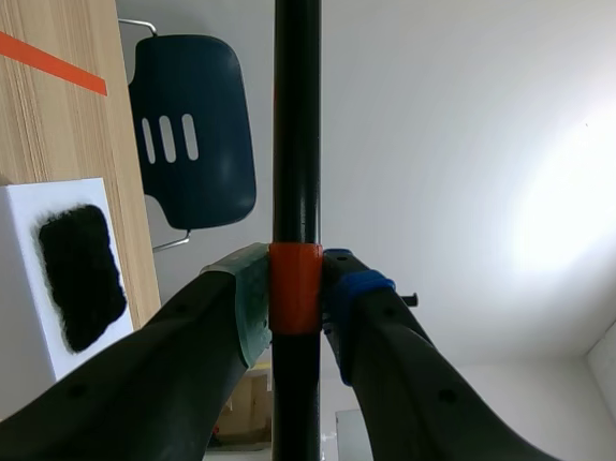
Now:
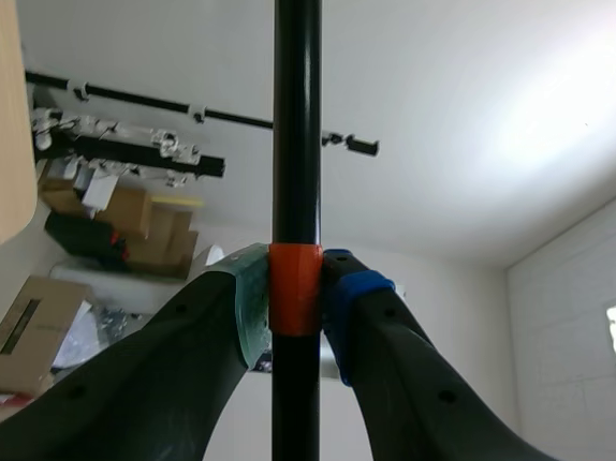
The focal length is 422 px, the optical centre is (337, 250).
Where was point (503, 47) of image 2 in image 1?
[498, 177]
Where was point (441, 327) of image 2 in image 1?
[537, 434]
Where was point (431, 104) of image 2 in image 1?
[454, 234]
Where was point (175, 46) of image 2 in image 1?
[233, 249]
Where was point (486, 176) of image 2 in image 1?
[526, 277]
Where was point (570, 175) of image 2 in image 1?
[606, 255]
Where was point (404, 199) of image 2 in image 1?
[457, 316]
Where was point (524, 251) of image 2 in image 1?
[594, 333]
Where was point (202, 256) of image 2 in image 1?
hidden
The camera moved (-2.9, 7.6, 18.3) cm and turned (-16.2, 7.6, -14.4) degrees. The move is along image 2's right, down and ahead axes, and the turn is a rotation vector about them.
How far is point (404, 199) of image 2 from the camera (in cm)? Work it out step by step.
Match in image 1: (457, 316)
Lens distortion: small
With the camera's turn undone = (457, 316) rotated by (16.2, -7.6, 14.4) degrees = (393, 217)
Disparity in y = 217 - 199 = 18 px
Pixels from centre = 217 - 250 = -33 px
Depth = (focal length · move down - pixels from centre · move ahead) / disparity = (422 · 7.6 - (-33) · 18.3) / 18 = (3207.2 - (-603.9)) / 18 = 3811.1 / 18 = 211.7 cm
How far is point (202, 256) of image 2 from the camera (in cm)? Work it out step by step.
Match in image 1: hidden, so can't triangulate
Estimated depth ≈ 210.8 cm
